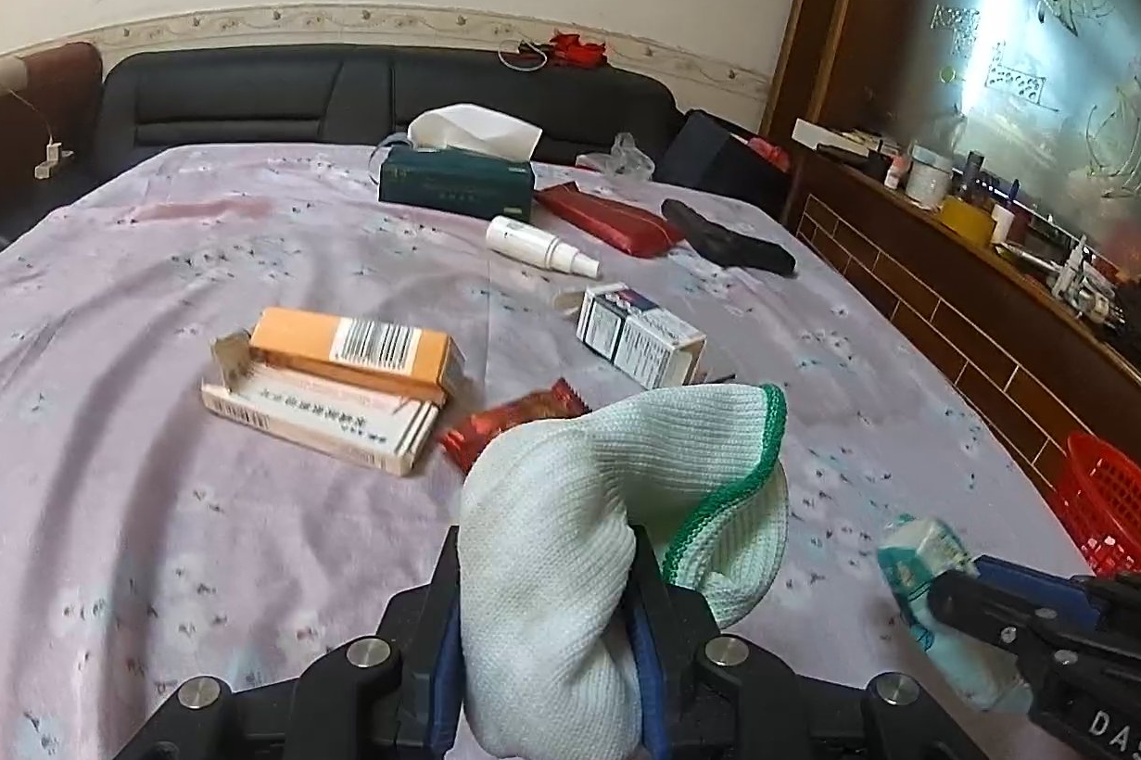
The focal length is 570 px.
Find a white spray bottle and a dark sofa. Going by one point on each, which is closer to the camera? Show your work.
White spray bottle: at (538, 245), depth: about 44.1 cm
Dark sofa: at (367, 95), depth: about 132.8 cm
Depths: 44.1 < 132.8
Closer to the camera: white spray bottle
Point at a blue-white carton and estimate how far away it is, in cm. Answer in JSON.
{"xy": [640, 335], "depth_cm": 32.8}
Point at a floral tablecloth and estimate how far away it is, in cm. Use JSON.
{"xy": [89, 354], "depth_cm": 25.4}
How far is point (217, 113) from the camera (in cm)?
126.3
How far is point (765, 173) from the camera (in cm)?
132.0
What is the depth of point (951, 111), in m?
0.910
